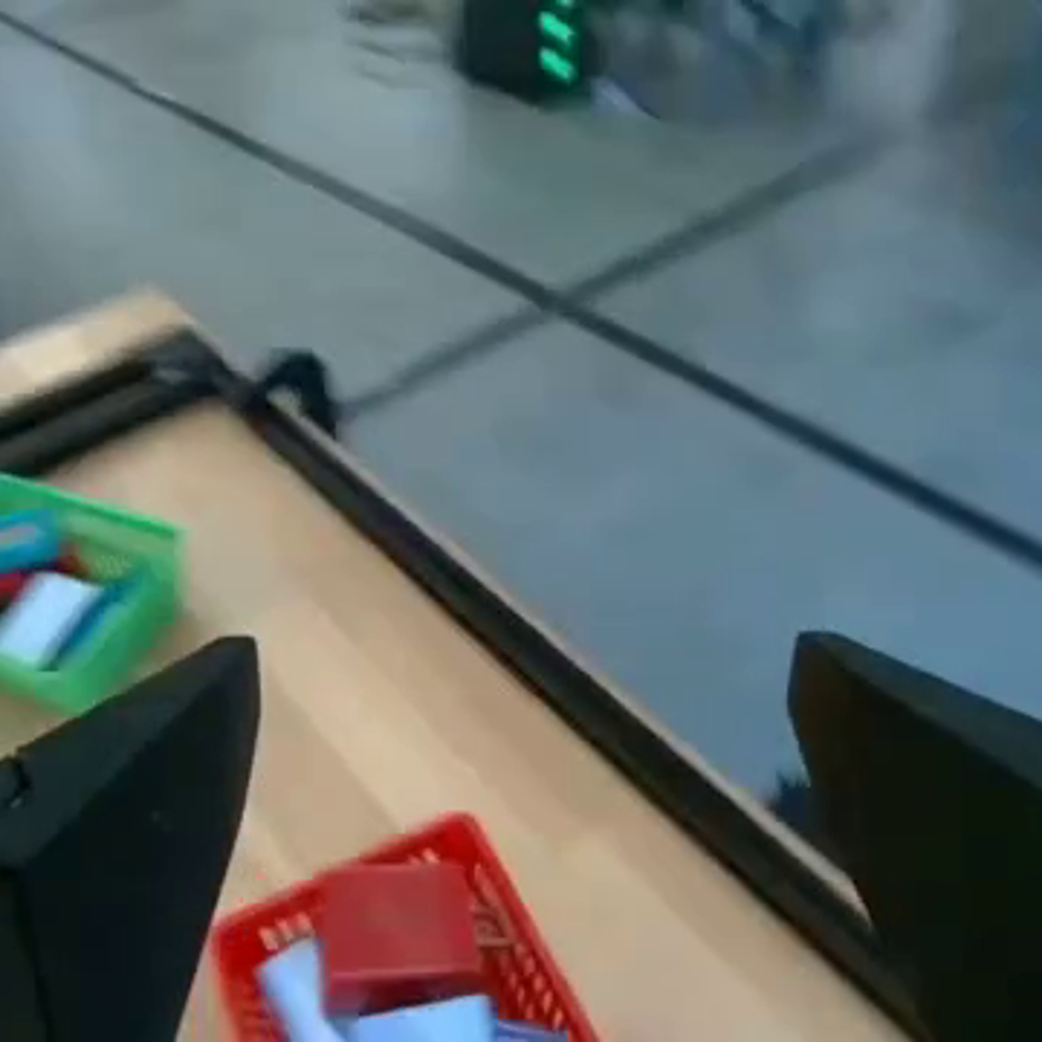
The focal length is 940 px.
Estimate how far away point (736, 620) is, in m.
1.589
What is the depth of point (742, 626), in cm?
157.7
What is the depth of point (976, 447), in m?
1.877
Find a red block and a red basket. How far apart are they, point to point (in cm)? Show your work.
Red block: at (397, 930), depth ≈ 33.8 cm
Red basket: at (531, 994), depth ≈ 34.9 cm
Offset across the image ≈ 5.7 cm
Depth offset = 34.9 - 33.8 = 1.1 cm
Distance = sqrt(offset across the image^2 + depth offset^2) = sqrt(5.7^2 + 1.1^2) = 5.8 cm
